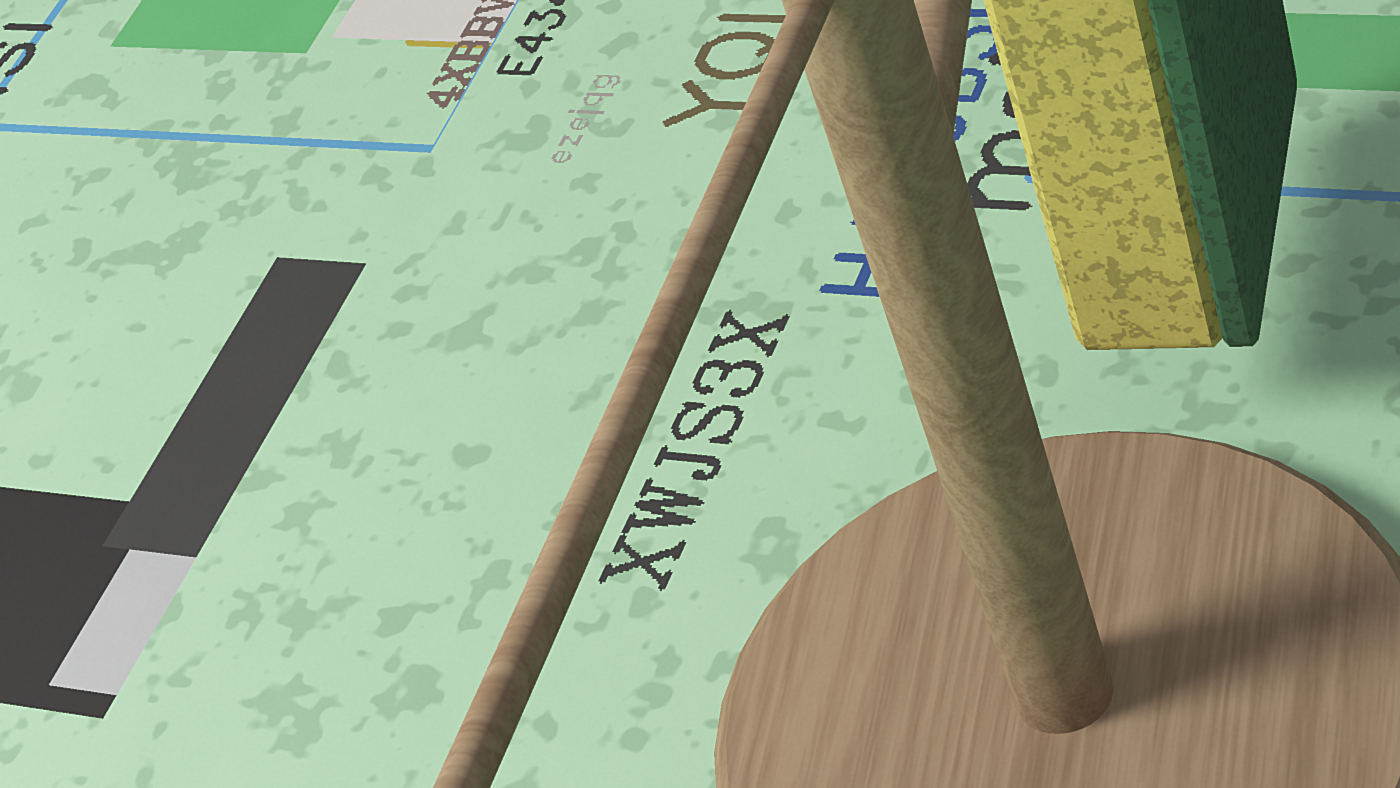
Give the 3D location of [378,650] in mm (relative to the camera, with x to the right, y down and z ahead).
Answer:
(-63, 51, 600)

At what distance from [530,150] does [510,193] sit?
0.014 meters

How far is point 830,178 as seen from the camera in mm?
659

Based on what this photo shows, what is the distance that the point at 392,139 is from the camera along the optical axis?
28.02 inches

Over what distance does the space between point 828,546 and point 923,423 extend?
3.76 inches

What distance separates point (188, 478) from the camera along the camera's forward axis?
65.0cm

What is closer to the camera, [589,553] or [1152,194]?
[589,553]

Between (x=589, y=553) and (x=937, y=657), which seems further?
(x=937, y=657)

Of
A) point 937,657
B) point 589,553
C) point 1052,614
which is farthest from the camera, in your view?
point 937,657

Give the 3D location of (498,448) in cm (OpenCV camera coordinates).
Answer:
(-4.2, 1.1, 63.0)

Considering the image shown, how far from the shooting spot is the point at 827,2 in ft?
1.322

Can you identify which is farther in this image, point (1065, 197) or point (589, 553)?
point (1065, 197)

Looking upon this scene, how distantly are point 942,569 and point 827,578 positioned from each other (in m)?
0.022

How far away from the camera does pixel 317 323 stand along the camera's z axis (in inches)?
26.51

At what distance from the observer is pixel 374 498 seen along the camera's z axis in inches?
24.80

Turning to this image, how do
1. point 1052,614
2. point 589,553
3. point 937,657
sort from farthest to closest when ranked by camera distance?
1. point 937,657
2. point 1052,614
3. point 589,553

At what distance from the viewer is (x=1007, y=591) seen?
0.496 metres

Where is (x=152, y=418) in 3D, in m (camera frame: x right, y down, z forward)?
(-0.120, 0.005, 0.667)

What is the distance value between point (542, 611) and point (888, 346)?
0.317 metres

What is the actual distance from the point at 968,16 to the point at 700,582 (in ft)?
0.534

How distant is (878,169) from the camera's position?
431mm

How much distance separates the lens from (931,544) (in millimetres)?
560

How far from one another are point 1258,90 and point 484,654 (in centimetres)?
18.2
